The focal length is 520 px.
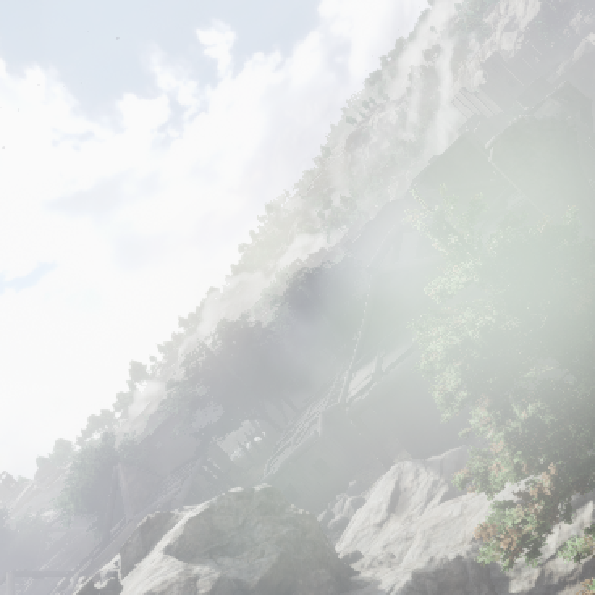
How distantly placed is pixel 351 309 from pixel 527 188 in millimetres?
23639

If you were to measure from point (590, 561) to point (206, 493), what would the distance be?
30.8 metres

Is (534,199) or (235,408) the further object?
(235,408)

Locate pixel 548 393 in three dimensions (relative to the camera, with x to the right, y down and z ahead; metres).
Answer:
(3.11, 1.15, 6.37)

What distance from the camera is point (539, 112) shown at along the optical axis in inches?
1961

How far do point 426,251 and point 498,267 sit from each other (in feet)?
95.9

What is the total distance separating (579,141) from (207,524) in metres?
38.0

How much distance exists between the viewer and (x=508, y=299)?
6309mm

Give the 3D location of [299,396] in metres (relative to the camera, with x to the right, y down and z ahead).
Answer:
(0.44, 9.94, 55.14)

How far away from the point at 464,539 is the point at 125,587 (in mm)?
7773

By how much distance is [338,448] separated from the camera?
2902 cm

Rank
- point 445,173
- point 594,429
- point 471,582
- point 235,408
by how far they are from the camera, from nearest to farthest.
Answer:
point 594,429 → point 471,582 → point 445,173 → point 235,408

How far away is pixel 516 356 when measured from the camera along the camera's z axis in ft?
21.4

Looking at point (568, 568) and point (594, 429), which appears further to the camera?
point (568, 568)

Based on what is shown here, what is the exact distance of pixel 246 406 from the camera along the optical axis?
152ft

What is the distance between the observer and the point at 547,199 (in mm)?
20682

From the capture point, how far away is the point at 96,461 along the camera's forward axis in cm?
5005

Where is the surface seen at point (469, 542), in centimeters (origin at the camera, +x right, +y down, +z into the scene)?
(411, 568, 1271)

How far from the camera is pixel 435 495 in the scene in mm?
17249

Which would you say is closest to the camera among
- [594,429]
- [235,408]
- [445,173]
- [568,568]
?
[594,429]

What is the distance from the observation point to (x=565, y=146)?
19.9m

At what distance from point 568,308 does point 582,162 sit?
38286 mm

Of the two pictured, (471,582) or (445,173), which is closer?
(471,582)
